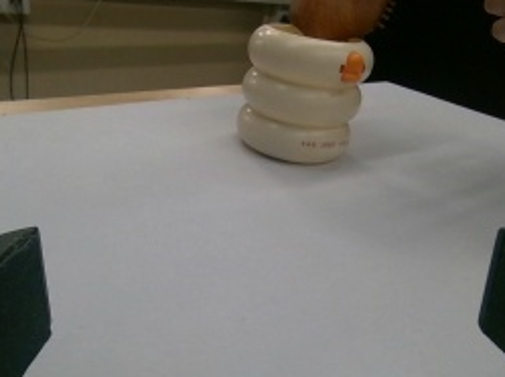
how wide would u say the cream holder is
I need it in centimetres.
9.5
